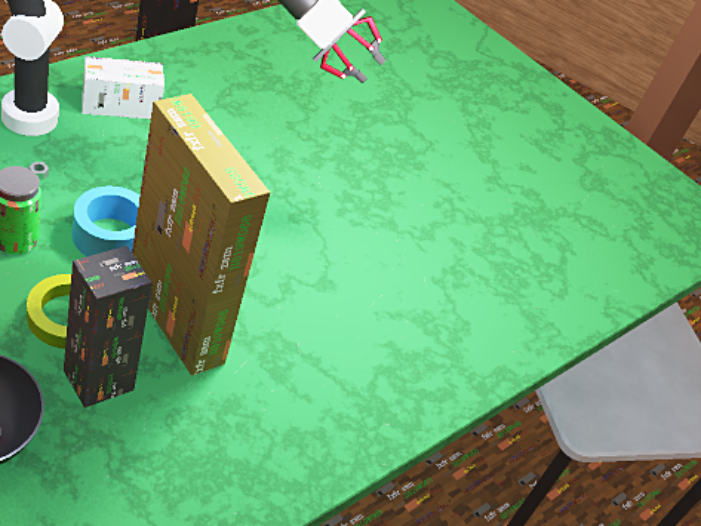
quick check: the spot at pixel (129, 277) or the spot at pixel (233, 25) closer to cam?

The spot at pixel (129, 277) is closer to the camera.

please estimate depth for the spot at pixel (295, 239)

The spot at pixel (295, 239) sits about 5.1 ft away.

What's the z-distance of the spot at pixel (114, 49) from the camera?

Somewhere near 5.9 ft.

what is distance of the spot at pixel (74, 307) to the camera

I'd say 3.9 ft.

